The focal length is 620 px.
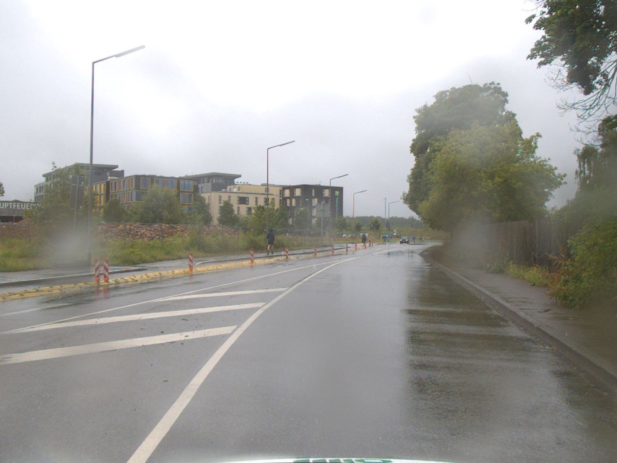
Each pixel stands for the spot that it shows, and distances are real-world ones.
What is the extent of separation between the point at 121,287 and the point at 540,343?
13.0 m

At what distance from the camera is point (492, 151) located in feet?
129

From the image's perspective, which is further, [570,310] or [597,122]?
[597,122]

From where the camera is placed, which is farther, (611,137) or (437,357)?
(611,137)

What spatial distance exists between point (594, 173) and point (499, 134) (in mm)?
38633

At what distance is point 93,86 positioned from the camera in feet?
86.9

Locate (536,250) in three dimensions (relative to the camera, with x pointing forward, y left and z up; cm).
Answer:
(2148, -788, -62)

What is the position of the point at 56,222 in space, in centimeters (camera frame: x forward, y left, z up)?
(3728, 1508, 50)

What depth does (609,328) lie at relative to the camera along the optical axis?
9982 millimetres

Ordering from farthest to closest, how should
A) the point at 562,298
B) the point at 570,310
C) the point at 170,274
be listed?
1. the point at 170,274
2. the point at 562,298
3. the point at 570,310

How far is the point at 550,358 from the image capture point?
8209 mm

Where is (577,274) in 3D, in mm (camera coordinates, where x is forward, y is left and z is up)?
(13000, -5607, -867)

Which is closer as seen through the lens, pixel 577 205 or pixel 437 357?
pixel 437 357

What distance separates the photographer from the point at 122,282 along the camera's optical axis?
62.4 feet

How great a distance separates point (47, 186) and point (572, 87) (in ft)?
97.2

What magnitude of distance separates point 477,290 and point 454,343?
894 cm

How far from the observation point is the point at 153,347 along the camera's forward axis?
26.7 ft

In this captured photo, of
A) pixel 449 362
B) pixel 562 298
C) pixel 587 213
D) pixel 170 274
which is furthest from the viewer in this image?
pixel 170 274

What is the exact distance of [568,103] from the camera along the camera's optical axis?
25.5 metres

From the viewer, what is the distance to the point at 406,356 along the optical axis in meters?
8.03

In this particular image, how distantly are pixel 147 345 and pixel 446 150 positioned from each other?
107ft

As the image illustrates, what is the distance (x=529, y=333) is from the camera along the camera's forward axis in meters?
10.3

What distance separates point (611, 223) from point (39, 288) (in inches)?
540
